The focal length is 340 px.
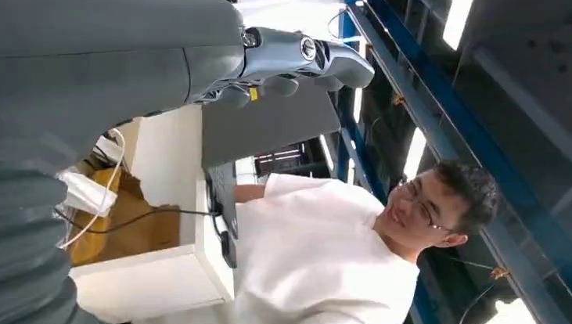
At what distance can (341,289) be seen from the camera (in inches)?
26.88

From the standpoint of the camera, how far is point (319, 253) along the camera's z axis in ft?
2.39

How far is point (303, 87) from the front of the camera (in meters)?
0.65

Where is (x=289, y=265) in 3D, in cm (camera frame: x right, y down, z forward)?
(0.8, 21.9, 71.6)

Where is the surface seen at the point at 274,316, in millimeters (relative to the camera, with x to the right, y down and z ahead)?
(-23, 309, 677)

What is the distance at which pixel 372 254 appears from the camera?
731 millimetres

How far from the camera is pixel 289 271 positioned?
70.9 cm

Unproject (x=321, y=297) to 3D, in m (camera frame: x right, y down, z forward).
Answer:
(0.072, 0.272, 0.678)

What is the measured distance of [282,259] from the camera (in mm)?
727

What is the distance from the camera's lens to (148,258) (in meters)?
0.51

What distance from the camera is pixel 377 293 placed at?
2.265 ft

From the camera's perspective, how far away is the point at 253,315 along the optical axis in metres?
0.68
